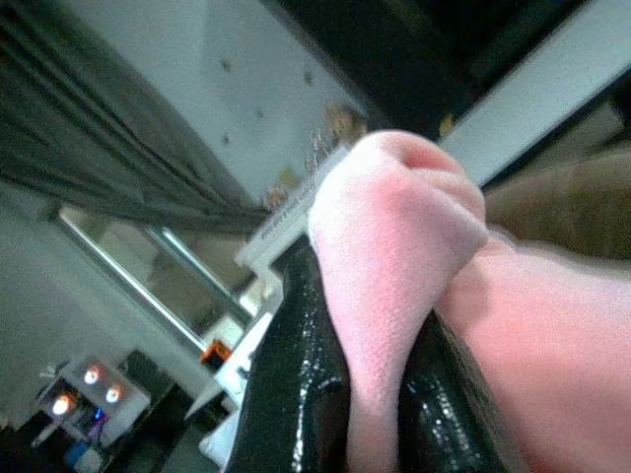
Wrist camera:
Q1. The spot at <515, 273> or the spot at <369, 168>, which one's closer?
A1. Looks like the spot at <369, 168>.

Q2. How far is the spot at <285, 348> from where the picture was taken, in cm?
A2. Roughly 6.0 centimetres from the viewpoint.

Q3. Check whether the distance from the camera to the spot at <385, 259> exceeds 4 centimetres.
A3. yep

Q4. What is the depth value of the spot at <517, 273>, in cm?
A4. The spot at <517, 273> sits about 9.6 centimetres away.

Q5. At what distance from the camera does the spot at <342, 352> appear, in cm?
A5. It's about 6.0 centimetres away.

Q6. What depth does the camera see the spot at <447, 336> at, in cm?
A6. Depth: 6.2 centimetres.

